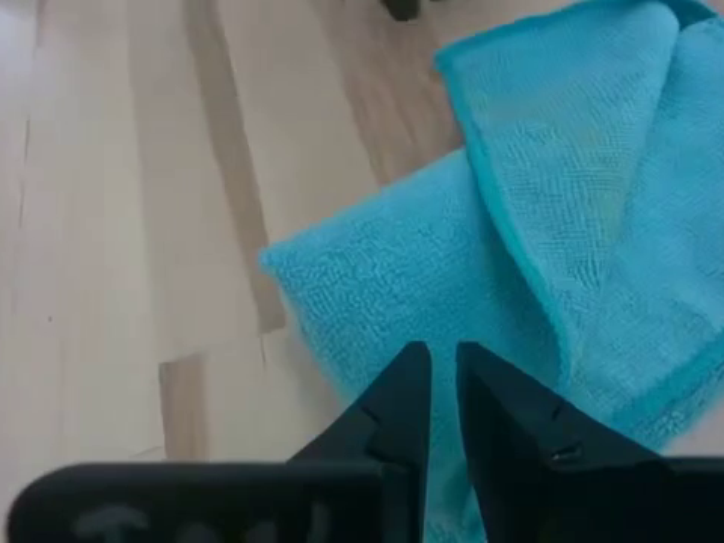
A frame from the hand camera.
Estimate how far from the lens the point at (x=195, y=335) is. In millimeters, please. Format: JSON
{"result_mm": 167}
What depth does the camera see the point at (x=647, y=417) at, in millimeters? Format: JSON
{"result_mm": 126}
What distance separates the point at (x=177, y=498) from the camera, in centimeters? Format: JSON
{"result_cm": 3.5}
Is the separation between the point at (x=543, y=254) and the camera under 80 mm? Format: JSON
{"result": false}
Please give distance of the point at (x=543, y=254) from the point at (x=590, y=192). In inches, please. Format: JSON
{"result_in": 1.0}
